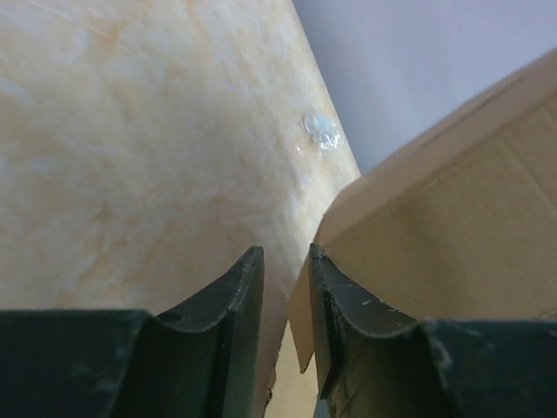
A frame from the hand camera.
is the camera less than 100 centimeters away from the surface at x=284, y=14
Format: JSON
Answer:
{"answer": true}
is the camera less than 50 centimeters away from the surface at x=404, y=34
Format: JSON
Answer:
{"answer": false}
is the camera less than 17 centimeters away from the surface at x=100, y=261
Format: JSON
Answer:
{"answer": false}
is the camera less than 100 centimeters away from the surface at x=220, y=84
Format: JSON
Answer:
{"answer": true}
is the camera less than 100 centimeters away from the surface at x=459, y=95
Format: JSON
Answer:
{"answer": true}
